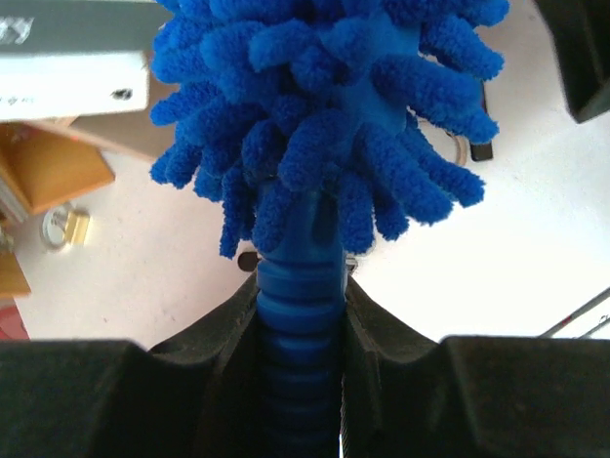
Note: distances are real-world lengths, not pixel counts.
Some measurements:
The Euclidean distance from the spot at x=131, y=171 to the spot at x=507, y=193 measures 56 centimetres.
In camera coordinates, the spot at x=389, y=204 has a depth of 10 centimetres.
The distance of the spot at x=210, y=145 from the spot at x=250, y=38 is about 3 centimetres.
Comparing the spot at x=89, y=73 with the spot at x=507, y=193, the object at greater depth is the spot at x=507, y=193.
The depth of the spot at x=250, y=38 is 8 centimetres.
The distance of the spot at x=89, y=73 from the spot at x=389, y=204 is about 23 centimetres.
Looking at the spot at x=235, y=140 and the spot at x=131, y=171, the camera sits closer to the spot at x=235, y=140.
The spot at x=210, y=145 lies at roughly 10 centimetres from the camera.
